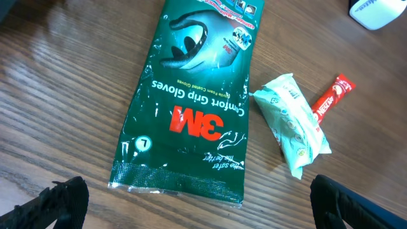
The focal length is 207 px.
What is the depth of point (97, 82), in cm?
21.2
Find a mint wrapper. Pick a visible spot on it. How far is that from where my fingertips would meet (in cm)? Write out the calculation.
Where the fingertips would meet: pixel (201, 188), depth ≈ 9.5 cm
Mint wrapper: pixel (292, 124), depth ≈ 24.4 cm
Forward = object depth − fingertip depth = 24.4 − 9.5 = 14.9 cm
Right of the fingertips ≈ 10.6 cm
Down from the fingertips ≈ -2.3 cm
Distance = √(forward² + right² + down²) = √(14.9² + 10.6² + (-2.3)²) = 18.4 cm
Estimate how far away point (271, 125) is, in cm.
27.2
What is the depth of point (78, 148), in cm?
19.2
